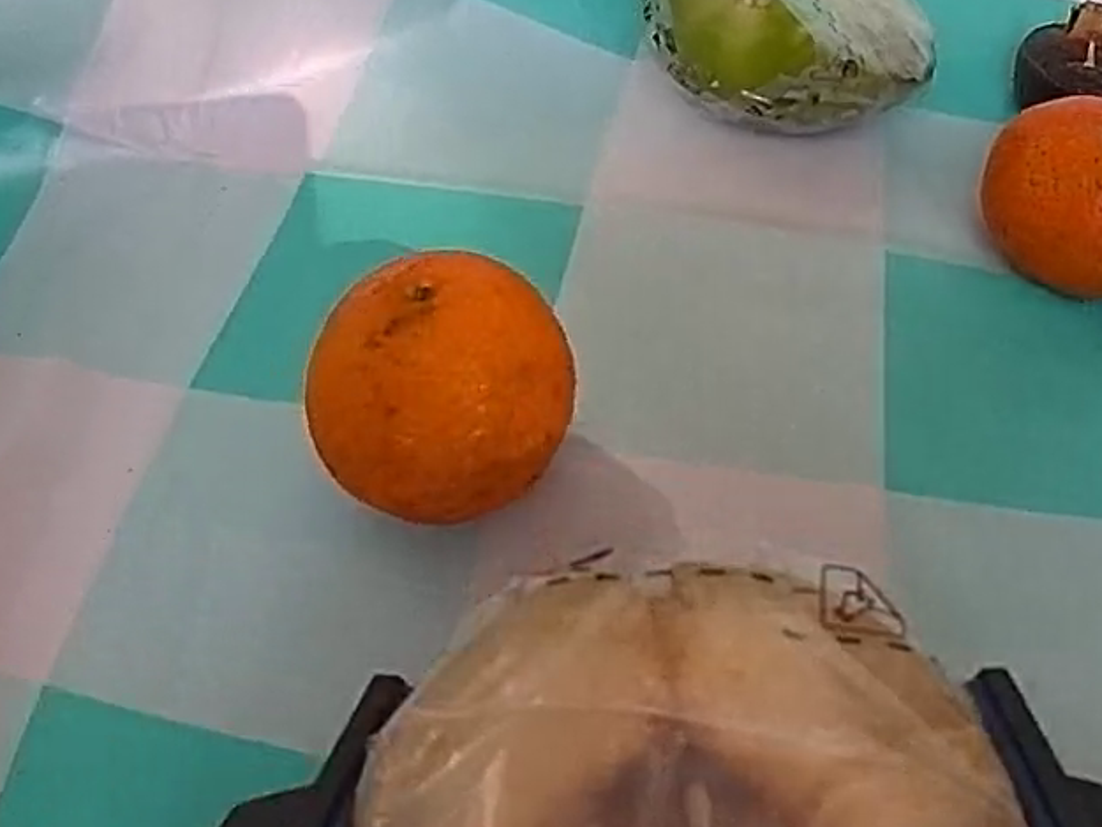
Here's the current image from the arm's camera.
What is the distance between the camera and the tangerine at pixel (439, 371) (cm)? Return JSON. Answer: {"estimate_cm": 13.4}
What does the tangerine at pixel (439, 371) measure across (cm)? Return JSON. Answer: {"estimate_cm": 3.5}
